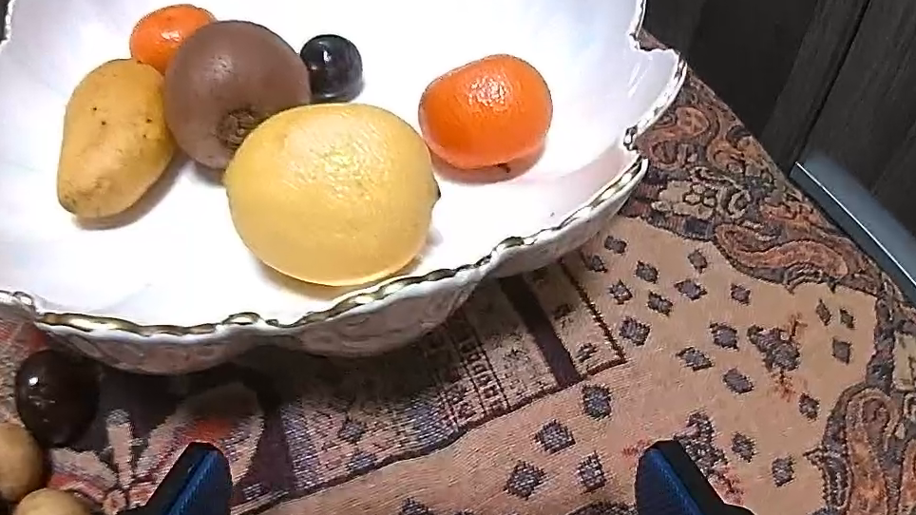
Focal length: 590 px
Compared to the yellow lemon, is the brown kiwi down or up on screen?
up

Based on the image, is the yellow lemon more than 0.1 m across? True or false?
false

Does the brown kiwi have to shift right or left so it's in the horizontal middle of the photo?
right

